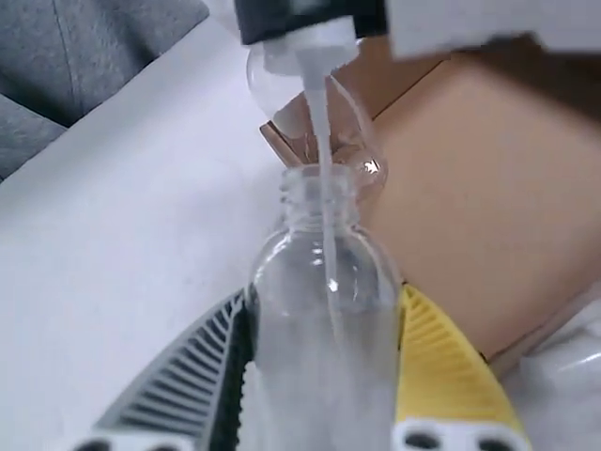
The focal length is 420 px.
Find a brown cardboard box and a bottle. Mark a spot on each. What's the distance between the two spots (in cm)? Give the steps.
Brown cardboard box: at (485, 215), depth ~ 20.9 cm
Bottle: at (326, 357), depth ~ 13.7 cm
Offset across the image ~ 9.5 cm
Depth offset = 20.9 - 13.7 = 7.2 cm
Distance = sqrt(offset across the image**2 + depth offset**2) = sqrt(9.5**2 + 7.2**2) = 11.9 cm
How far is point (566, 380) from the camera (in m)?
0.165
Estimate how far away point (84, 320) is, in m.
0.273
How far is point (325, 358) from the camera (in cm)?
13.7
